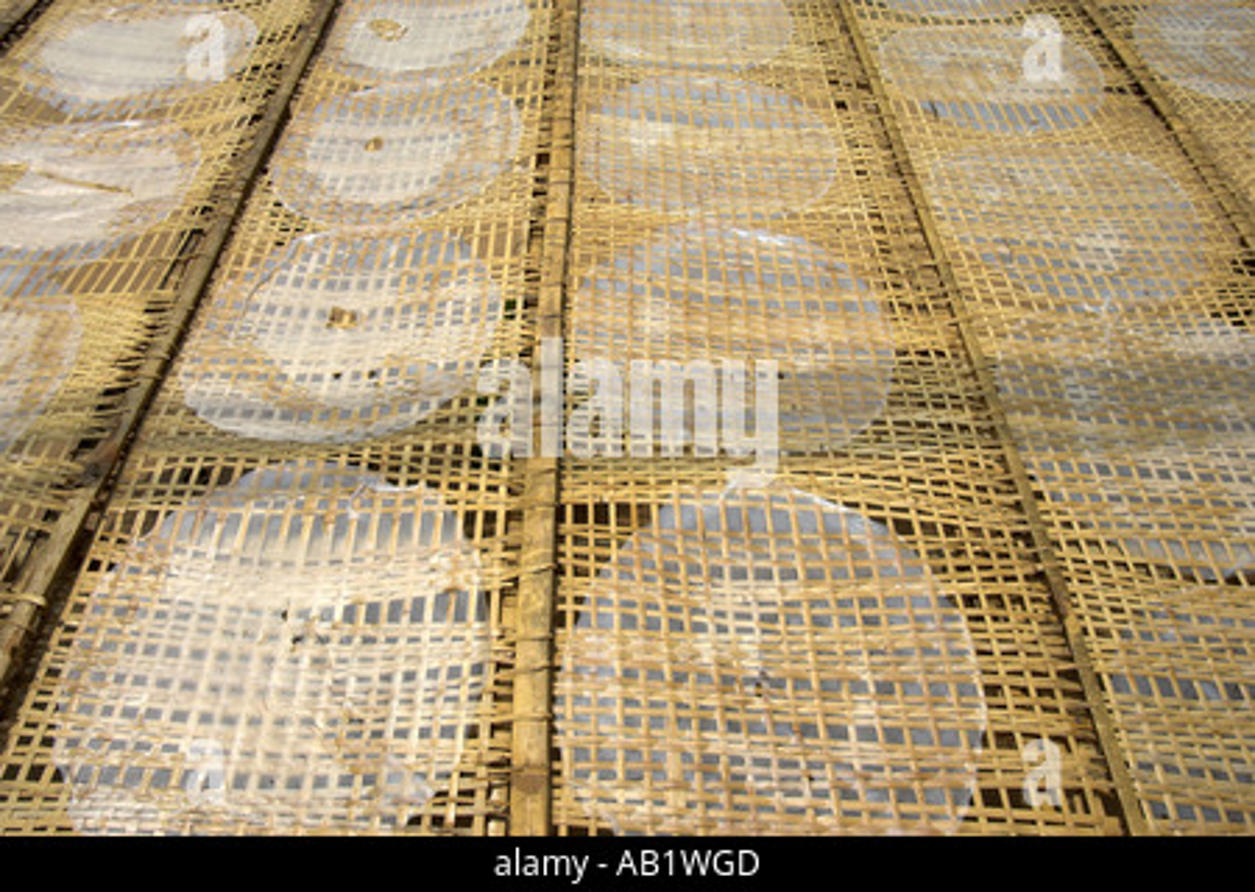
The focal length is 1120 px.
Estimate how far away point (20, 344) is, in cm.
97.8
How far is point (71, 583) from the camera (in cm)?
82.6
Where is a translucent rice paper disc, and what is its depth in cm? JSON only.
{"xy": [277, 662], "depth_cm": 79.9}
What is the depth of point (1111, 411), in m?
0.961
